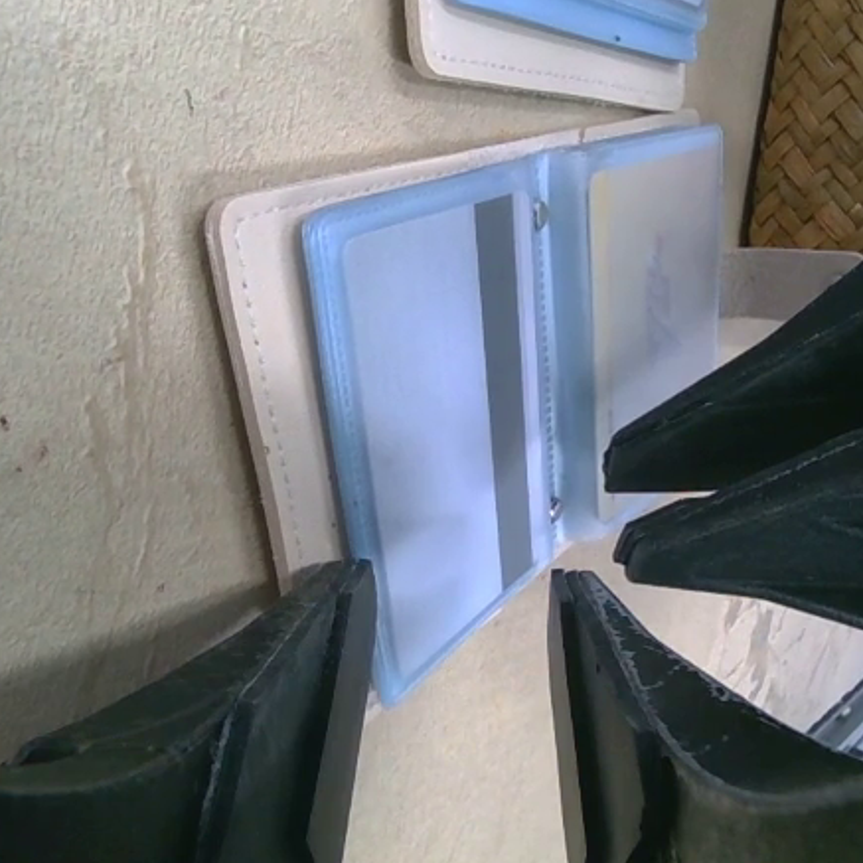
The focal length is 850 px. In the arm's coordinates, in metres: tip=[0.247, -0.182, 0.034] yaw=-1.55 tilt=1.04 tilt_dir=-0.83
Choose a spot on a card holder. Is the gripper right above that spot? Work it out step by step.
Card holder: at (512, 281)
Spot straight below the gripper: (386, 558)
Gap right in the image: about 0.033 m
Gap up in the image: about 0.050 m
Image right, in the arm's axes = (cos(yaw), sin(yaw)) = (cos(-1.55), sin(-1.55)) = (0.021, -1.000)
Image up, in the arm's axes = (-sin(yaw), cos(yaw)) = (1.000, 0.021)
Move = gap right * image right + gap up * image up = 0.033 * (0.021, -1.000) + 0.050 * (1.000, 0.021) = (0.051, -0.032) m
Target = tip + move = (0.247, -0.182) + (0.051, -0.032) = (0.298, -0.214) m
Length of the move = sqrt(0.051^2 + (-0.032)^2) = 0.060 m
Lined up (within 0.02 m)? 0.060 >= 0.02, so no
